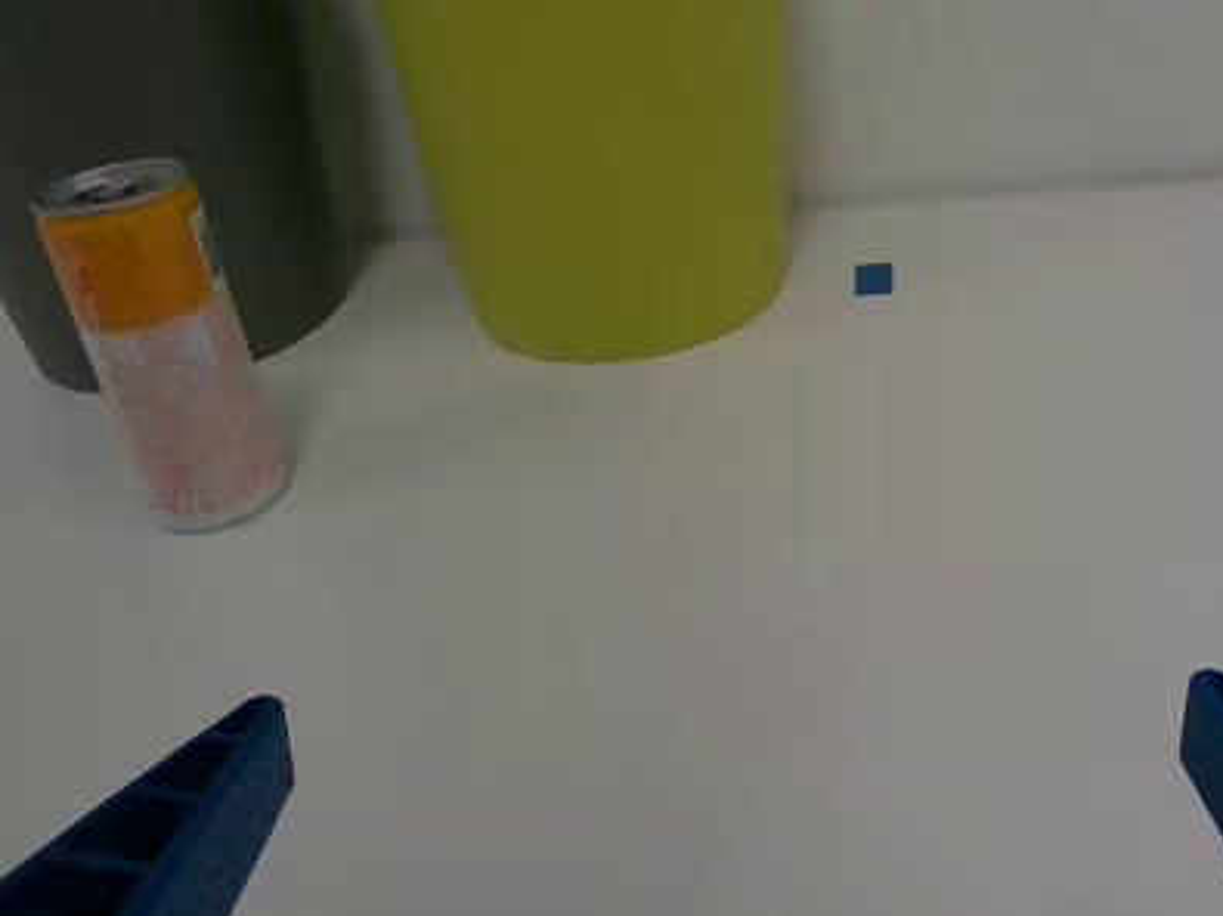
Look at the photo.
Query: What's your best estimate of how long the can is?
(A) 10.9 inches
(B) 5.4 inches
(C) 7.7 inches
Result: B
